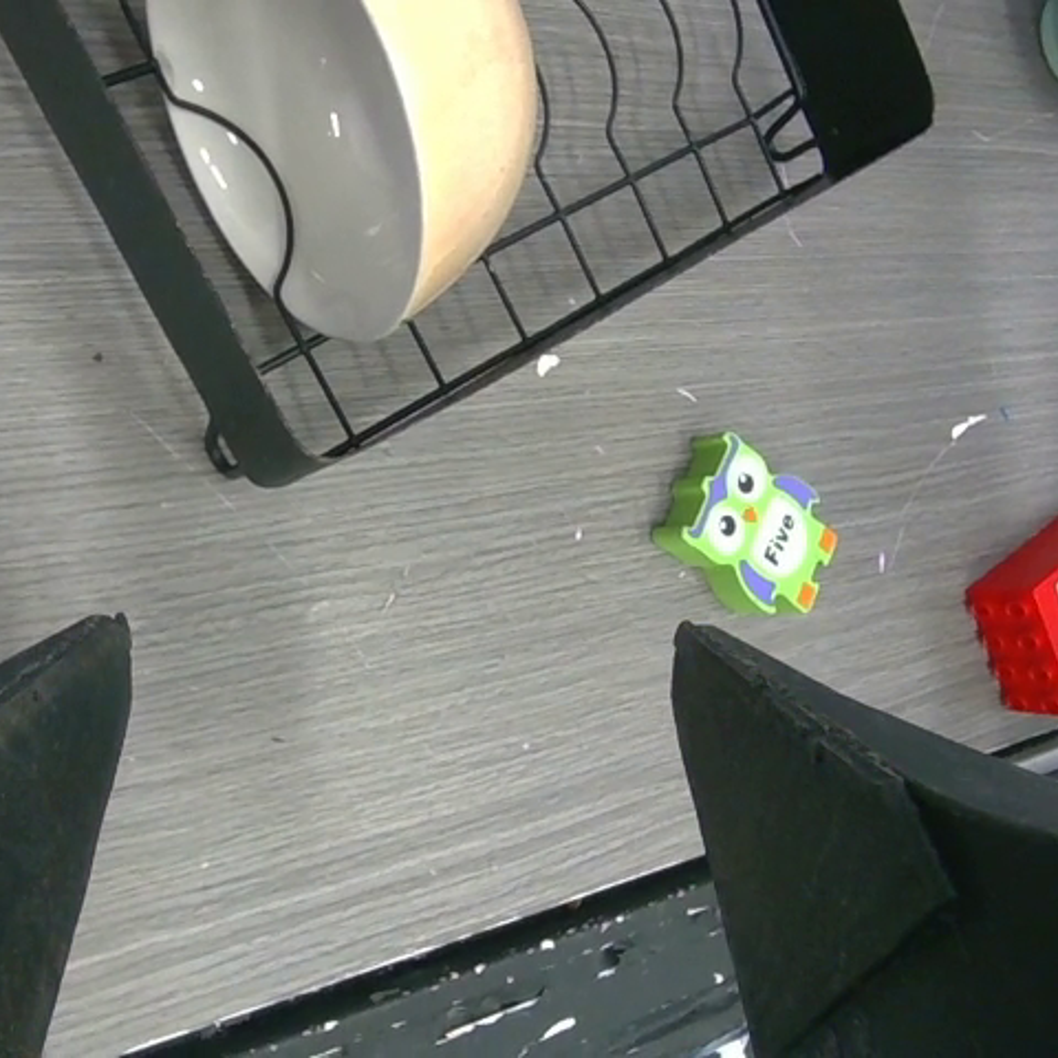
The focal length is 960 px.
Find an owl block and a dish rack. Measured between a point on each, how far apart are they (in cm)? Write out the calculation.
Owl block: at (741, 530), depth ~ 35.7 cm
Dish rack: at (728, 104), depth ~ 37.2 cm
Difference across the image ~ 16.7 cm
Depth difference = 37.2 - 35.7 = 1.5 cm
Distance = sqrt(difference across the image**2 + depth difference**2) = sqrt(16.7**2 + 1.5**2) = 16.8 cm
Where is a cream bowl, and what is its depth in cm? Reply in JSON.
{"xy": [378, 89], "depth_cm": 19.5}
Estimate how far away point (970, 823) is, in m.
0.071
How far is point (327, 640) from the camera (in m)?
0.305
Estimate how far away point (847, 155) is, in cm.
37.6
